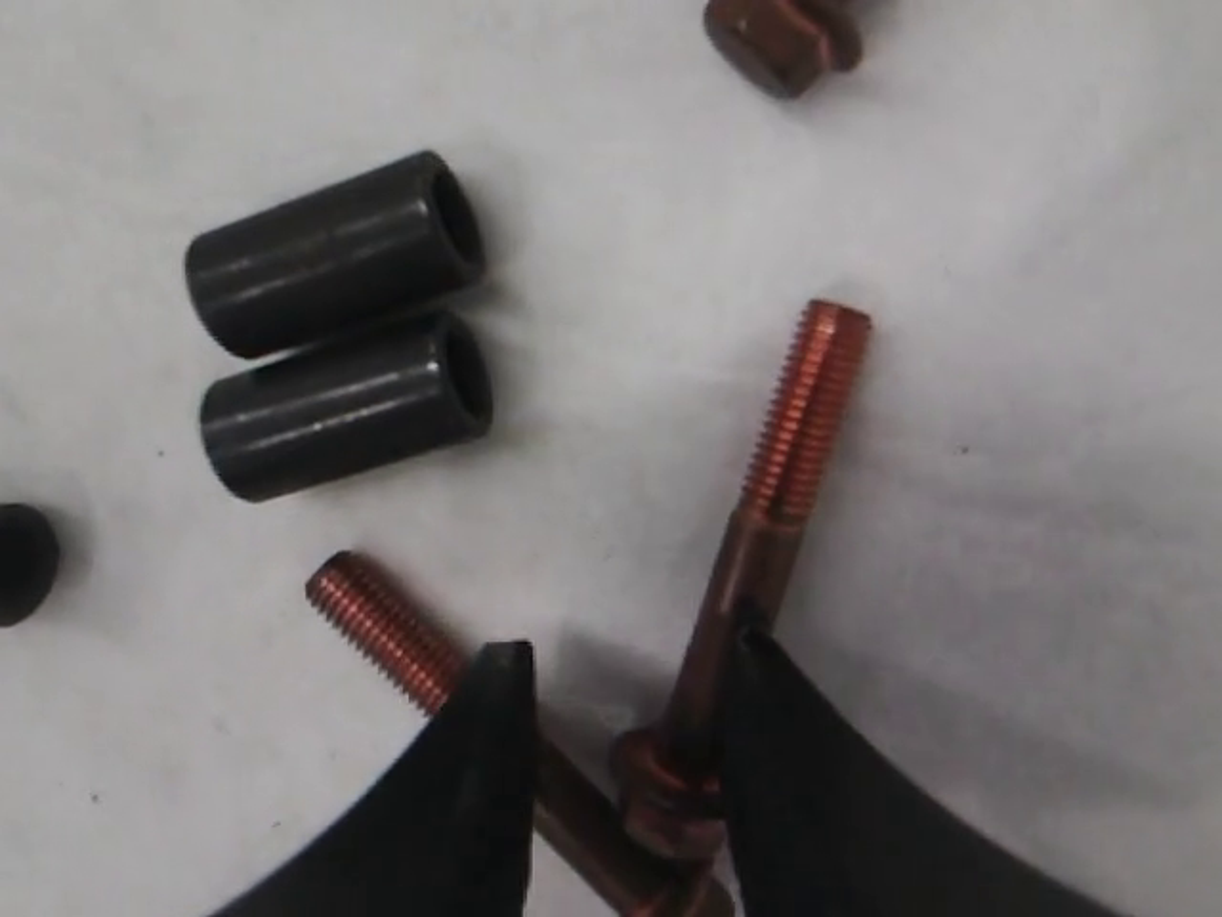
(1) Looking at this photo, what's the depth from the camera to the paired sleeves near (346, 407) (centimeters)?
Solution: 11.8
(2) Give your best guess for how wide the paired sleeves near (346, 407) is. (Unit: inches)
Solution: 0.7
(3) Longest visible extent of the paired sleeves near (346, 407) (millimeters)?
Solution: 37
